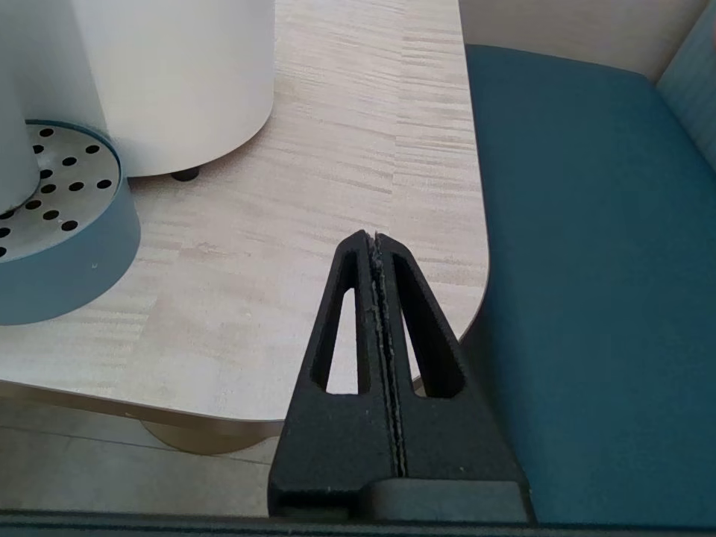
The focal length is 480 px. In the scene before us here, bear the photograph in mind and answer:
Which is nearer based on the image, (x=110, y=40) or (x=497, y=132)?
(x=110, y=40)

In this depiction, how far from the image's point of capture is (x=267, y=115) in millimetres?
376

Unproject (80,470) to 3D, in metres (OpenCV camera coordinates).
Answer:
(-0.545, 0.397, 0.900)

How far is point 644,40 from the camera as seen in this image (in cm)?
125.6

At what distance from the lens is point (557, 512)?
518 millimetres

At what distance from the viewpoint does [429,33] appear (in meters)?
0.542

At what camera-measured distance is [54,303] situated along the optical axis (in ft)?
0.806

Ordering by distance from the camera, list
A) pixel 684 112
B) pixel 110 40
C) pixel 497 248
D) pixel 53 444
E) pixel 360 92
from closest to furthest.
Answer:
pixel 110 40 → pixel 360 92 → pixel 497 248 → pixel 53 444 → pixel 684 112

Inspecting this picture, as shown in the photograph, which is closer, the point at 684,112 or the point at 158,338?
the point at 158,338

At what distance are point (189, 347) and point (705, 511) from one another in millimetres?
596

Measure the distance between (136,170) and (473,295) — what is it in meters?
0.234

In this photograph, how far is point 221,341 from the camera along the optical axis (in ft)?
0.849

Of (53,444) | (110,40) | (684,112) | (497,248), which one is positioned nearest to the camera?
(110,40)

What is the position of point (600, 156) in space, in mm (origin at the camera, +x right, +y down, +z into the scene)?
(472, -219, 969)

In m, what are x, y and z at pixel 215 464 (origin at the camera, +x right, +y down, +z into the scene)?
(-0.286, 0.392, 0.938)

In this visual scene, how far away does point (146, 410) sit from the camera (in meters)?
0.234

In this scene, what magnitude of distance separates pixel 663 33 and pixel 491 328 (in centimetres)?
104.9

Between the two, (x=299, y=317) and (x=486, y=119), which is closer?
(x=299, y=317)

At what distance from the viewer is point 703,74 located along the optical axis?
1.111 meters

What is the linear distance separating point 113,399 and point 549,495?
47.6cm

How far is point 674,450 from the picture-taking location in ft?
1.915

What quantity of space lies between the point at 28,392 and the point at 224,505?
30.27 inches

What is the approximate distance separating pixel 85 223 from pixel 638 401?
25.59 inches
